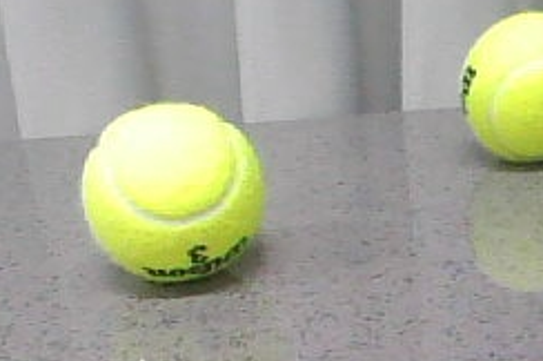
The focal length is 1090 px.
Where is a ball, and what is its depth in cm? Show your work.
Location: (172, 179)
Edges: (83, 192), (263, 192)
Apparent size = 263 − 83 = 180 px
Actual size ≈ 6.6 cm
Distance = focal length × actual size ÷ apparent size = 1090 × 6.6 ÷ 180 = 40.0 cm
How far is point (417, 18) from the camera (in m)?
0.624
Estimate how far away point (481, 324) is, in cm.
36.3
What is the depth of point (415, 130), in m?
0.599
